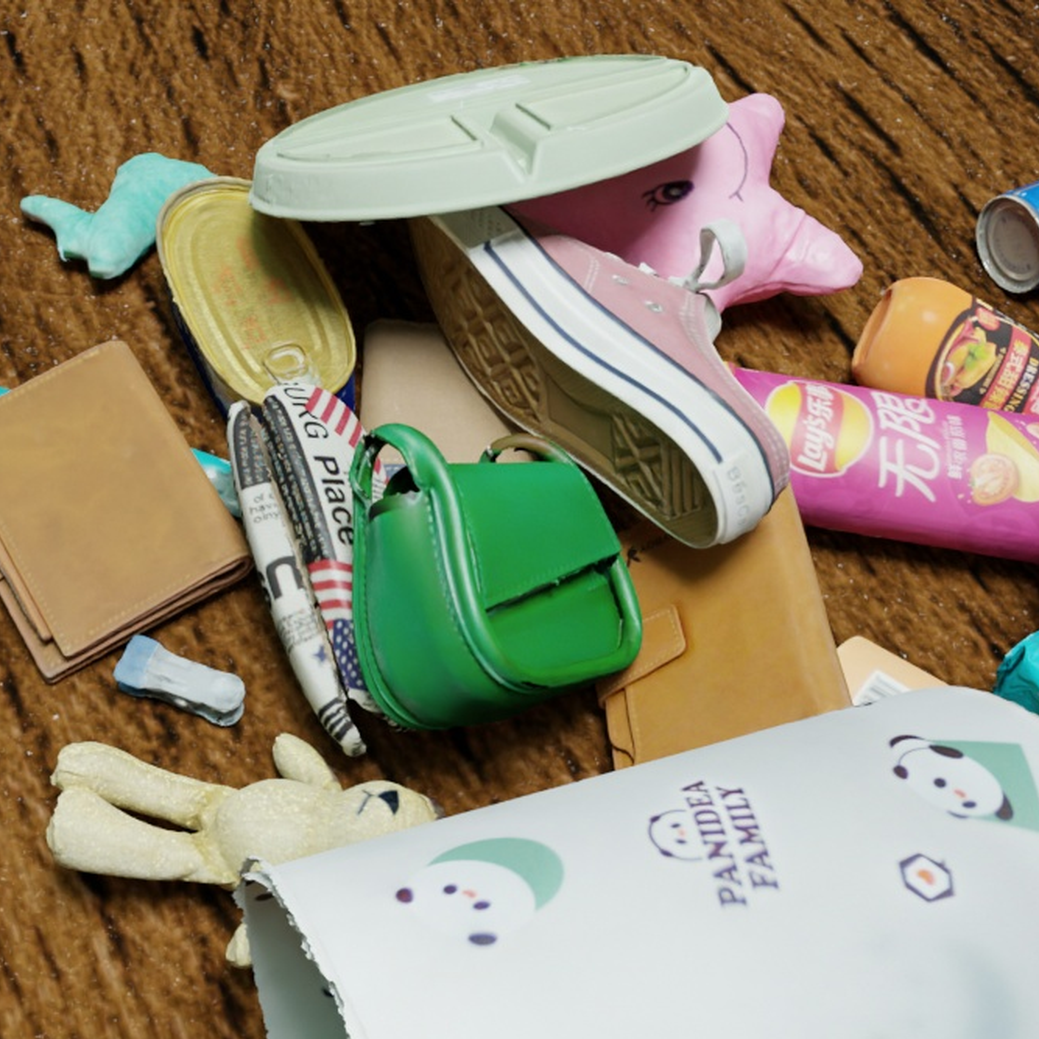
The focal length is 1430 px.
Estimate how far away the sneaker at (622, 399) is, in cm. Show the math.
Opposite edges: (413, 219), (786, 486)
Physical span across the view ~ 20.3 cm
Span in the image = sqrt((786 - 413)**2 + (486 - 219)**2) = 459 px
Distance = focal length * physical span / span in the image = 1430 * 20.3 / 459 = 63.2 cm
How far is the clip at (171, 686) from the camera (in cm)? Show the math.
Opposite edges: (119, 658), (243, 707)
Physical span across the view ~ 5.7 cm
Span in the image = sqrt((243 - 119)**2 + (707 - 658)**2) = 133 px
Distance = focal length * physical span / span in the image = 1430 * 5.7 / 133 = 61.3 cm
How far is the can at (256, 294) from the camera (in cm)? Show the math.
Opposite edges: (236, 178), (350, 404)
Physical span across the view ~ 12.3 cm
Span in the image = sqrt((350 - 236)**2 + (404 - 178)**2) = 253 px
Distance = focal length * physical span / span in the image = 1430 * 12.3 / 253 = 69.5 cm
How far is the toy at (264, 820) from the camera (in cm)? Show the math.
Opposite edges: (47, 825), (436, 810)
Physical span across the view ~ 15.3 cm
Span in the image = sqrt((436 - 47)**2 + (825 - 810)**2) = 389 px
Distance = focal length * physical span / span in the image = 1430 * 15.3 / 389 = 56.2 cm
